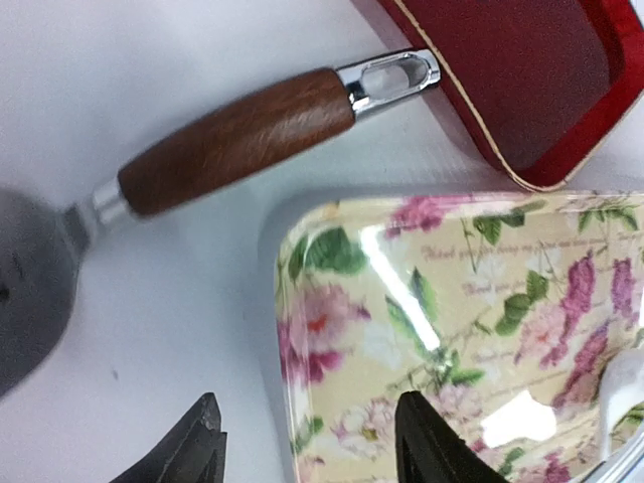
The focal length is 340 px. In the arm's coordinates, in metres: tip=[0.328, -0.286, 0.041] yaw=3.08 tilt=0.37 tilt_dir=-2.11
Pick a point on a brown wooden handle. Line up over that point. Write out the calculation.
Brown wooden handle: at (236, 141)
Going straight down, the gripper lands at: (299, 360)
Offset right in the picture ≈ -0.020 m
Offset up in the picture ≈ 0.079 m
Picture right, in the arm's axes = (cos(yaw), sin(yaw)) = (cos(3.08), sin(3.08)) = (-0.998, 0.062)
Picture up, in the arm's axes = (-sin(yaw), cos(yaw)) = (-0.062, -0.998)
Move = offset right × picture right + offset up × picture up = -0.020 × (-0.998, 0.062) + 0.079 × (-0.062, -0.998) = (0.015, -0.080) m
Goal = tip + move = (0.328, -0.286) + (0.015, -0.080) = (0.343, -0.366) m
Length of the move = √(0.015² + (-0.080)²) = 0.081 m
Lined up already (within 0.02 m)? 0.081 ≥ 0.02, so no
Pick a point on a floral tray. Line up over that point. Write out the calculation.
Floral tray: at (473, 302)
Going straight down, the gripper lands at: (299, 360)
Offset right in the picture ≈ 0.076 m
Offset up in the picture ≈ 0.017 m
Picture right, in the arm's axes = (cos(yaw), sin(yaw)) = (cos(3.08), sin(3.08)) = (-0.998, 0.062)
Picture up, in the arm's axes = (-sin(yaw), cos(yaw)) = (-0.062, -0.998)
Move = offset right × picture right + offset up × picture up = 0.076 × (-0.998, 0.062) + 0.017 × (-0.062, -0.998) = (-0.077, -0.012) m
Goal = tip + move = (0.328, -0.286) + (-0.077, -0.012) = (0.251, -0.298) m
Length of the move = √((-0.077)² + (-0.012)²) = 0.078 m
Lined up already (within 0.02 m)? 0.078 ≥ 0.02, so no
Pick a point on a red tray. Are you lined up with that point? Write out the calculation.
Red tray: at (523, 81)
Going straight down, the gripper lands at: (299, 360)
Offset right in the picture ≈ 0.103 m
Offset up in the picture ≈ 0.117 m
Picture right, in the arm's axes = (cos(yaw), sin(yaw)) = (cos(3.08), sin(3.08)) = (-0.998, 0.062)
Picture up, in the arm's axes = (-sin(yaw), cos(yaw)) = (-0.062, -0.998)
Move = offset right × picture right + offset up × picture up = 0.103 × (-0.998, 0.062) + 0.117 × (-0.062, -0.998) = (-0.110, -0.110) m
Goal = tip + move = (0.328, -0.286) + (-0.110, -0.110) = (0.218, -0.396) m
Length of the move = √((-0.110)² + (-0.110)²) = 0.156 m
Lined up (within 0.02 m)? 0.156 ≥ 0.02, so no
